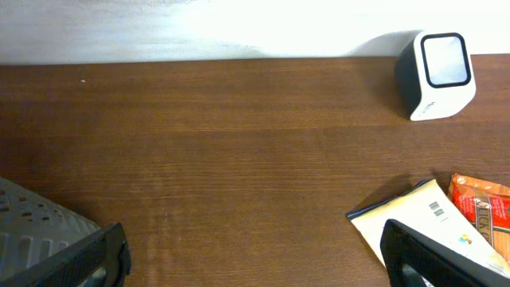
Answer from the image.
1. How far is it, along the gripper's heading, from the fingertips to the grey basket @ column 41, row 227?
9.3 cm
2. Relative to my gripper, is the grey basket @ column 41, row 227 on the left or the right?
left
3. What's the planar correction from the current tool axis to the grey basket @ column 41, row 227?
18.2 cm left, then 8.7 cm down
